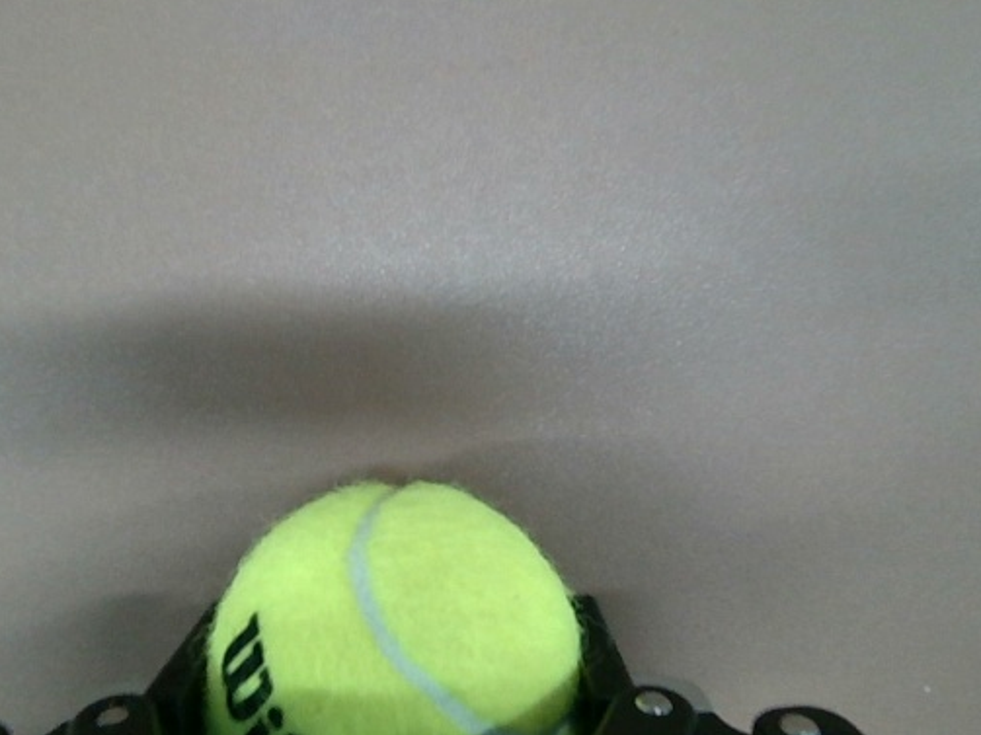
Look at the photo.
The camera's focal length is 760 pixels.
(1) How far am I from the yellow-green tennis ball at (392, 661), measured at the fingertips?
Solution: 5.2 cm
